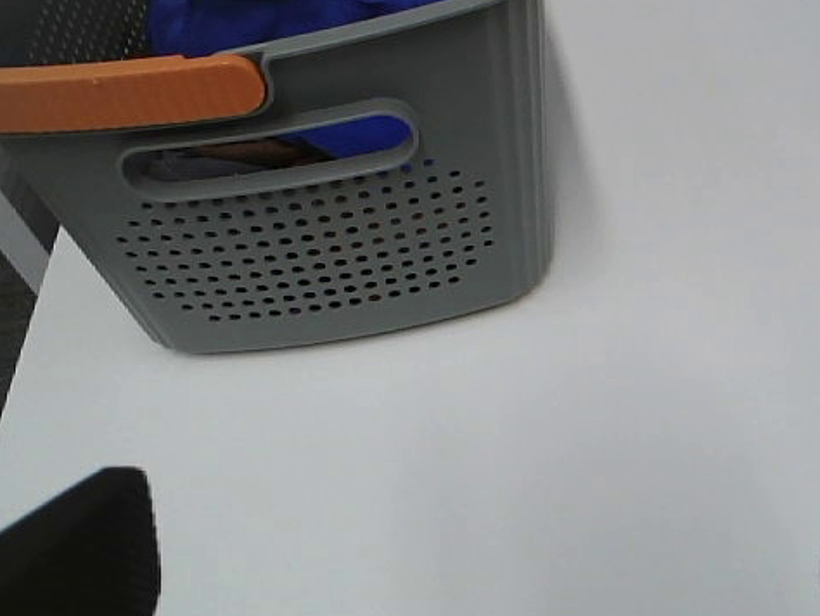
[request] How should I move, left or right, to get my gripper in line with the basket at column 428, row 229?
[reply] left
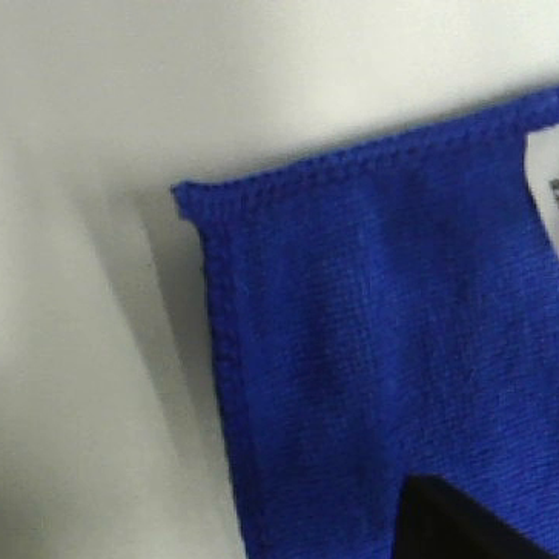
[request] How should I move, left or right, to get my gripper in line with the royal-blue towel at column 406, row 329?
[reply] right
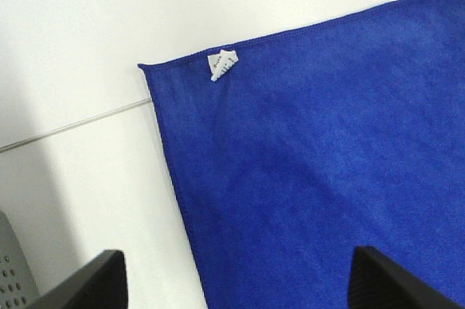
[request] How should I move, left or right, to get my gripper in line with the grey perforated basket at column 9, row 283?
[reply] left
